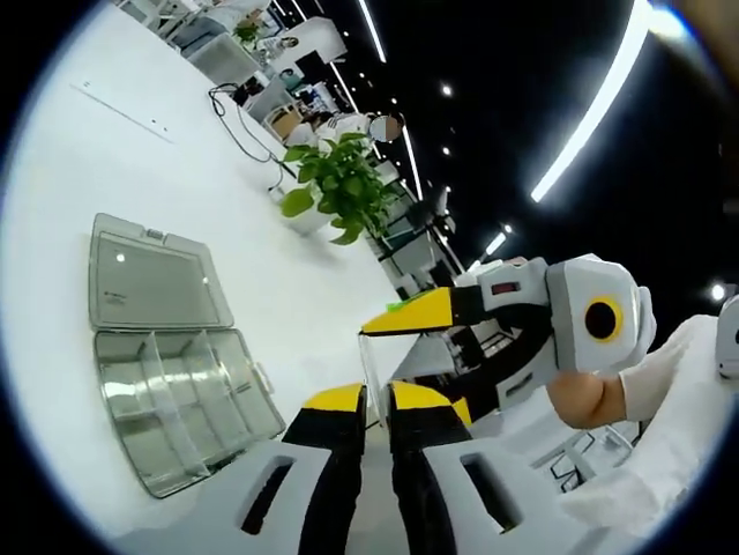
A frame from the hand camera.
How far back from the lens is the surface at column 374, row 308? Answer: 97.7 cm
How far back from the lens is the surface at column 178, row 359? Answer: 16.7 cm
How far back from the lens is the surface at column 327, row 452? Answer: 5.5 cm
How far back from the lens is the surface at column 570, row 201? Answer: 226.0 cm
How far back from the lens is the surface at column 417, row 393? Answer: 9.2 cm
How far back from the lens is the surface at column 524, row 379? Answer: 12.5 cm
